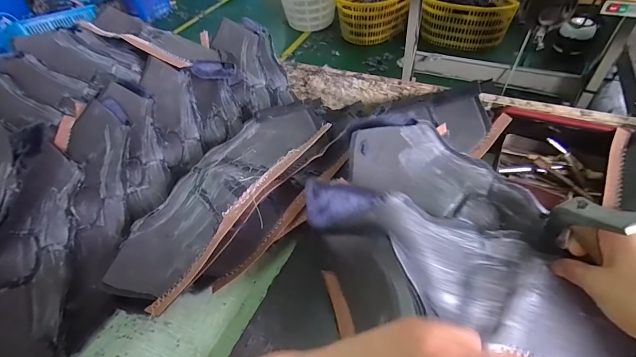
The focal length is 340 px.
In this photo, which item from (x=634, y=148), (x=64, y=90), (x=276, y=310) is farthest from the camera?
(x=64, y=90)

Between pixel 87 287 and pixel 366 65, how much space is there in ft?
6.497

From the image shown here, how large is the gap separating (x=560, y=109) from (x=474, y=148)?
0.115m

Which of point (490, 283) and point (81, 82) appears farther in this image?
point (81, 82)

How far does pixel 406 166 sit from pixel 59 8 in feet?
8.969

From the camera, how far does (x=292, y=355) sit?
0.653ft

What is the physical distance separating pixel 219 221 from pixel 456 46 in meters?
2.163

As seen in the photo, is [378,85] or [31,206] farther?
[378,85]

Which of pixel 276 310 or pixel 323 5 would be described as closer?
pixel 276 310

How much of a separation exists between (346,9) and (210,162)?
2.066 metres

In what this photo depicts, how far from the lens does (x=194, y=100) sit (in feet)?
1.638

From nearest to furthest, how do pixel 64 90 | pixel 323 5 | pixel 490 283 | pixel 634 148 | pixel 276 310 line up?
pixel 490 283 → pixel 276 310 → pixel 634 148 → pixel 64 90 → pixel 323 5

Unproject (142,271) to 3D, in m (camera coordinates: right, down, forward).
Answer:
(-0.176, 0.093, 0.339)

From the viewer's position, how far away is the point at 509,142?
19.19 inches

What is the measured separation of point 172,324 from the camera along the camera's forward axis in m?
0.376

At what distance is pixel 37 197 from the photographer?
38.4 cm

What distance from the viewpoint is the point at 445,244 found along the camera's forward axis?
279 mm

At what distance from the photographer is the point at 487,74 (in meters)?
1.546

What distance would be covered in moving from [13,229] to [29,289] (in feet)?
0.221

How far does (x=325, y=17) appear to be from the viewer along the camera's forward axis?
7.887ft

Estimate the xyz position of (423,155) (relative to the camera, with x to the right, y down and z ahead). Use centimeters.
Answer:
(10.9, -2.4, 35.1)

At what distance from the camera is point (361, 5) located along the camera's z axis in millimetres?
2100

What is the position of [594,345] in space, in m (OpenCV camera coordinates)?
(0.237, 0.143, 0.291)
